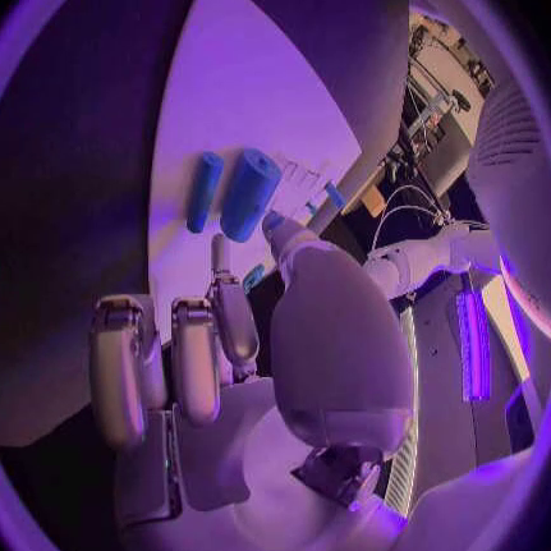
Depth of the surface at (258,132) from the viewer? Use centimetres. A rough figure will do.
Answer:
roughly 11 centimetres
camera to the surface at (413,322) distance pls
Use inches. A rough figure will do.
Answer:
roughly 84 inches
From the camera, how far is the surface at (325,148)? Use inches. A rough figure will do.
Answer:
roughly 8 inches
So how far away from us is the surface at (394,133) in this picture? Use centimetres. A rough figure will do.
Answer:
roughly 42 centimetres
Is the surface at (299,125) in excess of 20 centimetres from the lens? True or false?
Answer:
false
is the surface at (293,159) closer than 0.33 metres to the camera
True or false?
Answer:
true
